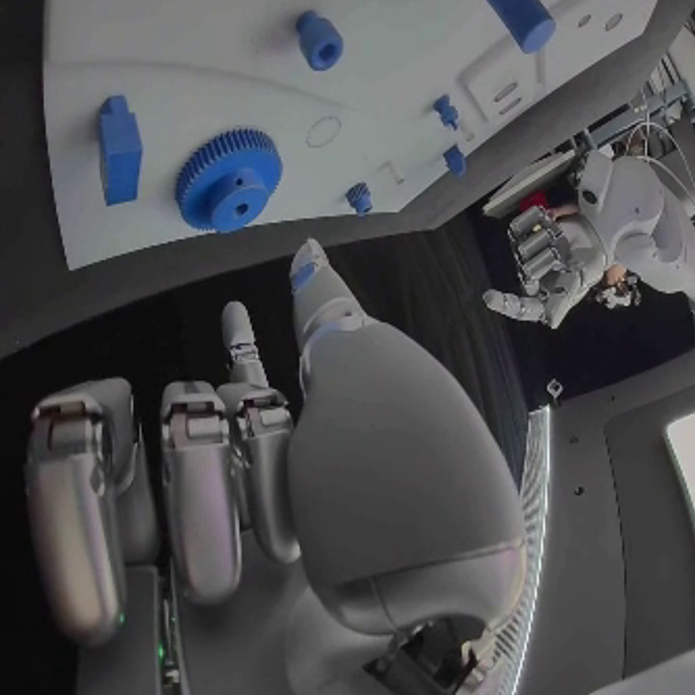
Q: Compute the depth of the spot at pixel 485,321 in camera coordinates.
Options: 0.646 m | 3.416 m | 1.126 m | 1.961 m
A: 1.961 m
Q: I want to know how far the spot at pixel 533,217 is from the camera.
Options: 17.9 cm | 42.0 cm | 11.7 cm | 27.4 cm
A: 27.4 cm
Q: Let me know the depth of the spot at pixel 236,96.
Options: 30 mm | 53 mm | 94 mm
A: 94 mm
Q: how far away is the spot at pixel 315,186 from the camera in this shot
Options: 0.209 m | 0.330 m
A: 0.209 m
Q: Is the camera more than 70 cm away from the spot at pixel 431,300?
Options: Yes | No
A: Yes
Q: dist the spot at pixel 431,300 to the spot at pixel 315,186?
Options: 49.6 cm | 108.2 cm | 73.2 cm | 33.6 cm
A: 108.2 cm
